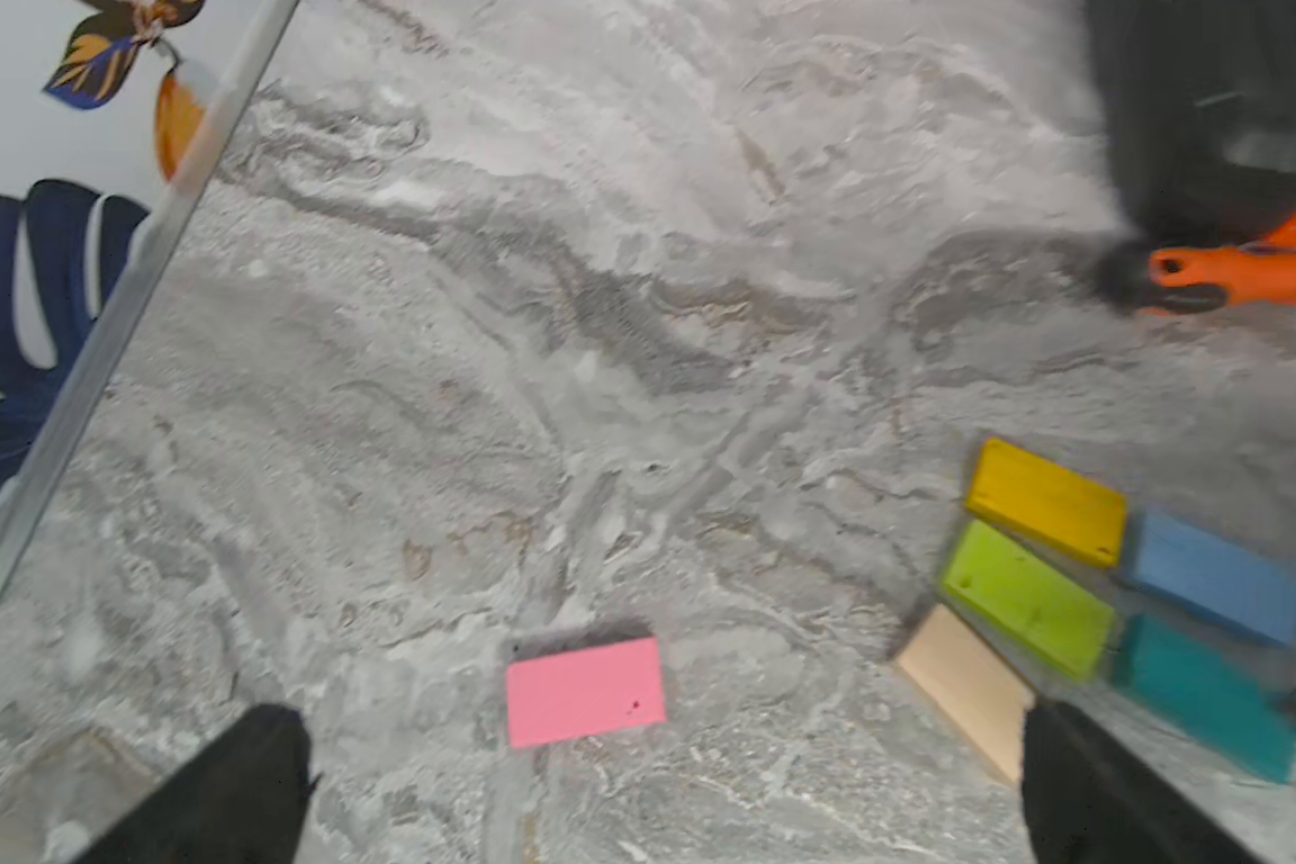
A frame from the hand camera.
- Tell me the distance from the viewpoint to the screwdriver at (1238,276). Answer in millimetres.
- 353 mm
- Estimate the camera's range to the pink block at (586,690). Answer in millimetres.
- 294 mm
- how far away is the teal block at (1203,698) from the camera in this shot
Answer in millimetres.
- 293 mm
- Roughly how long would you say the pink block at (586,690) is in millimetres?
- 61 mm
